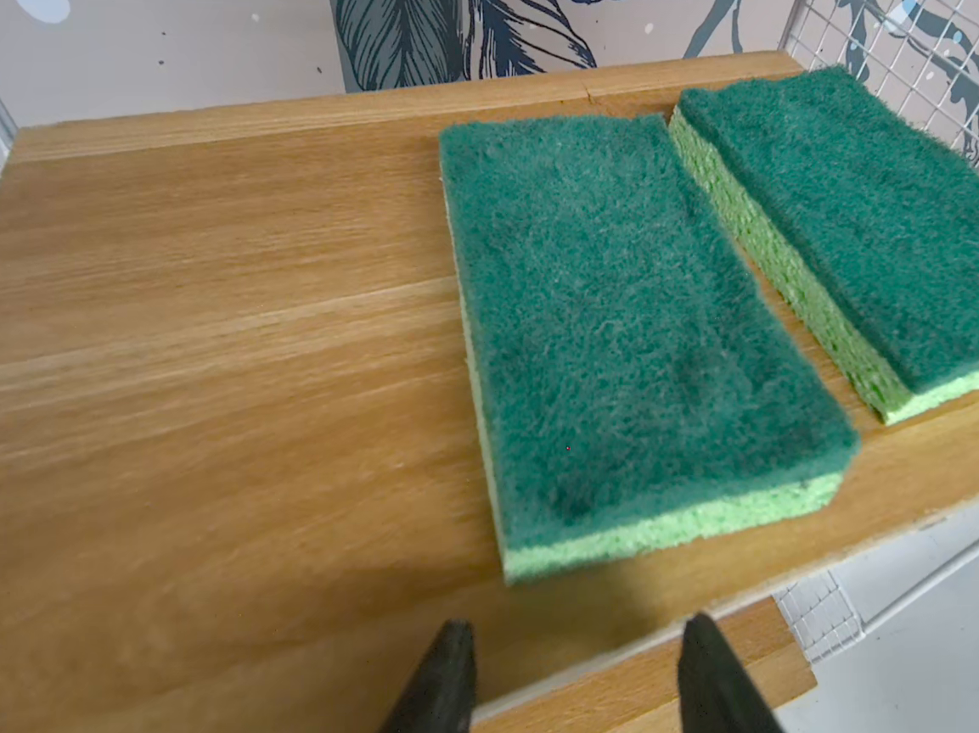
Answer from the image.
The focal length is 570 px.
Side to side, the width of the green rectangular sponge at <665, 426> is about 2.6 in.
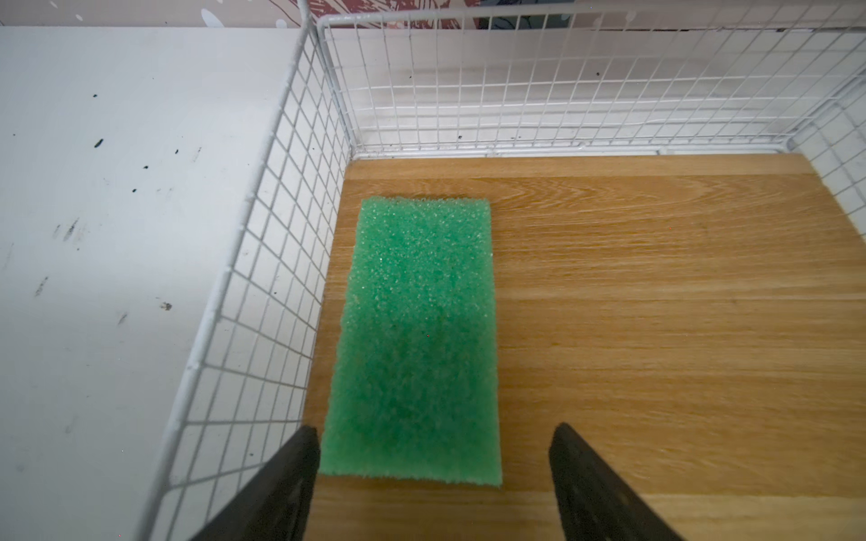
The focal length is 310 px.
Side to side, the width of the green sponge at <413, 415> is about 2.6 in.
